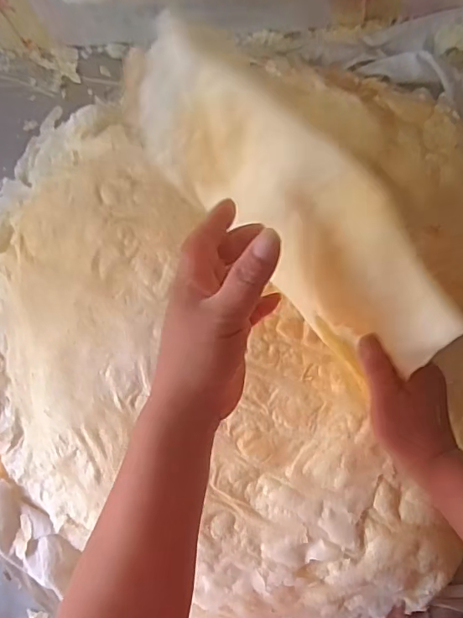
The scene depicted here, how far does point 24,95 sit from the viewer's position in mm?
797

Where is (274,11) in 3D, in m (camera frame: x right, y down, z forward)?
(0.062, -0.346, 0.722)

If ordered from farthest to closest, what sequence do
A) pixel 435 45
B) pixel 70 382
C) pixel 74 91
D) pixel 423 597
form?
pixel 74 91 > pixel 435 45 > pixel 70 382 > pixel 423 597

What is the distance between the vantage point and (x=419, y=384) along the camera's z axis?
0.381m

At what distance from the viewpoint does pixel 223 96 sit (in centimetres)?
40.1

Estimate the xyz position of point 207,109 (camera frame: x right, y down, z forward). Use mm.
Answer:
(-13, -136, 416)

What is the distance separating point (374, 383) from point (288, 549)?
20.4cm

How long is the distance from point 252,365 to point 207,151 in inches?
7.88

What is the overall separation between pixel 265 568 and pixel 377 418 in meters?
0.210

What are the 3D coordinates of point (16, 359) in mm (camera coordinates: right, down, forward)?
(-256, 73, 622)

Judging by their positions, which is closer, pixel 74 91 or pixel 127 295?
pixel 127 295

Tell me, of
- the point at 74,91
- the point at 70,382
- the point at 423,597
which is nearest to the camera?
the point at 423,597

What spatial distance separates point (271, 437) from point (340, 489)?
9.0cm

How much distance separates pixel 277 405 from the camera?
0.503 metres

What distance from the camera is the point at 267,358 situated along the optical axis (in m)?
0.519

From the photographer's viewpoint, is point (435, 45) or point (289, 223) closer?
point (289, 223)

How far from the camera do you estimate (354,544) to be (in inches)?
17.21

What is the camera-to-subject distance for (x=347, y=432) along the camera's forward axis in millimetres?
468

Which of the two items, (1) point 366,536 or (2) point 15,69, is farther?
(2) point 15,69

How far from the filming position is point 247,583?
18.16 inches

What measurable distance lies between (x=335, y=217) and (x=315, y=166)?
0.118 feet

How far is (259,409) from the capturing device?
507mm
